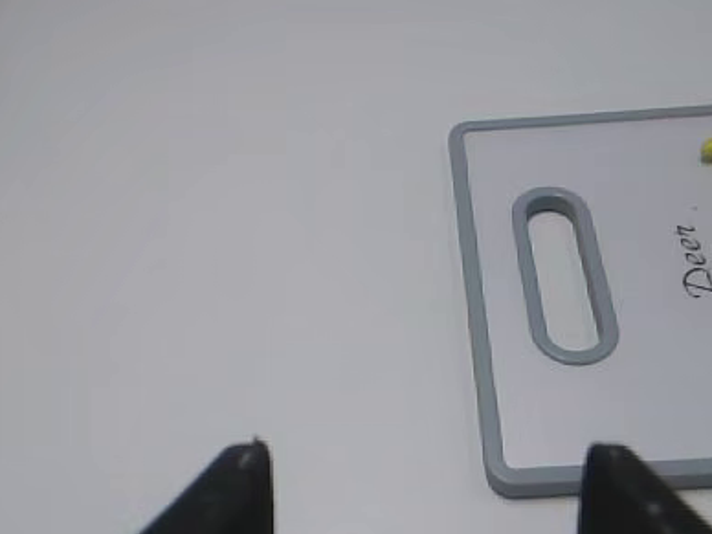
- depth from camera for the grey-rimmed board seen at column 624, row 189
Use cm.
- 47.3 centimetres
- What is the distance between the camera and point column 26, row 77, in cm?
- 59.8 centimetres
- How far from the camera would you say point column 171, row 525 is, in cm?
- 9.5 centimetres
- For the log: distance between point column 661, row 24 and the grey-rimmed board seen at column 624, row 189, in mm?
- 154 millimetres
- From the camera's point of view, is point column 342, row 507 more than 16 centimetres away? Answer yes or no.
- yes
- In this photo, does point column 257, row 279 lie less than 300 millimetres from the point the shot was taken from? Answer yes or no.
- no
